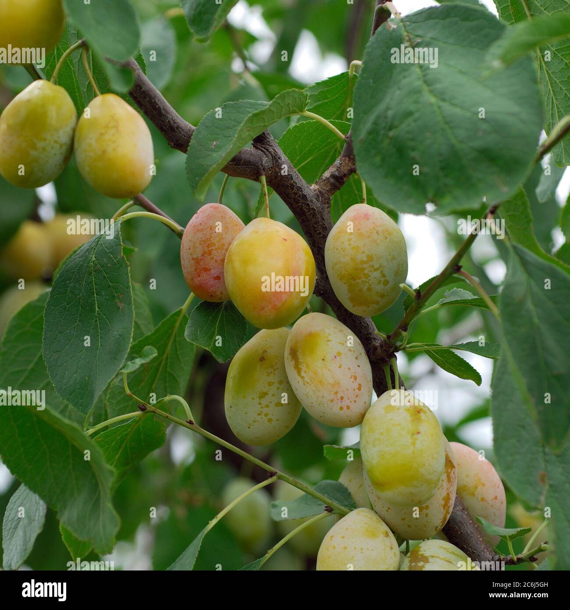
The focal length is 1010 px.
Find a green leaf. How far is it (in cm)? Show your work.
Pixel: (443, 113)
Opposite edges: (440, 7), (447, 210)
Apparent size = sqrt((447 - 440)^2 + (210 - 7)^2) = 203 px
True size ≈ 7.1 cm
Distance from the camera = focal length * true size / apparent size = 1010 * 7.1 / 203 = 35.3 cm
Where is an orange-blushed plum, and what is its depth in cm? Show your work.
Pixel: (402, 448)
Opposite edges: (393, 389), (412, 506)
Apparent size = sqrt((412 - 393)^2 + (506 - 389)^2) = 119 px
True size ≈ 4.3 cm
Distance from the camera = focal length * true size / apparent size = 1010 * 4.3 / 119 = 36.5 cm
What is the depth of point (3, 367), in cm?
53.4
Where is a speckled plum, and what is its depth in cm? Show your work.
Pixel: (261, 390)
Opposite edges: (258, 444), (263, 331)
Apparent size = sqrt((263 - 258)^2 + (444 - 331)^2) = 113 px
True size ≈ 4.7 cm
Distance from the camera = focal length * true size / apparent size = 1010 * 4.7 / 113 = 42.0 cm
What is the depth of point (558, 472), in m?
0.369
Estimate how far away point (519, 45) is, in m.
0.317
